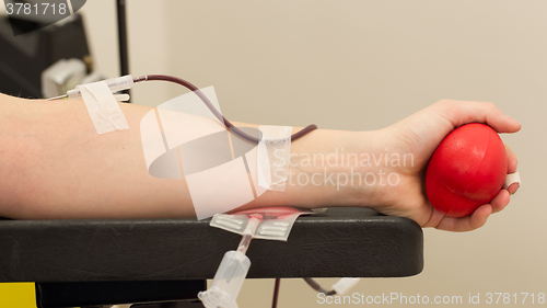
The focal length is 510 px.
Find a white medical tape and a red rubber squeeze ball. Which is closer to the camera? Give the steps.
White medical tape: pixel (274, 157), depth ≈ 38.6 cm
Red rubber squeeze ball: pixel (466, 170), depth ≈ 33.6 cm
Comparison: 33.6 < 38.6
Answer: red rubber squeeze ball
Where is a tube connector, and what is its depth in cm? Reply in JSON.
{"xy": [111, 83], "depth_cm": 37.9}
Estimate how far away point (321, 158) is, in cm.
39.3
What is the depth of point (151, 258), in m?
0.307
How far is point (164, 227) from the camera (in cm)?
30.6
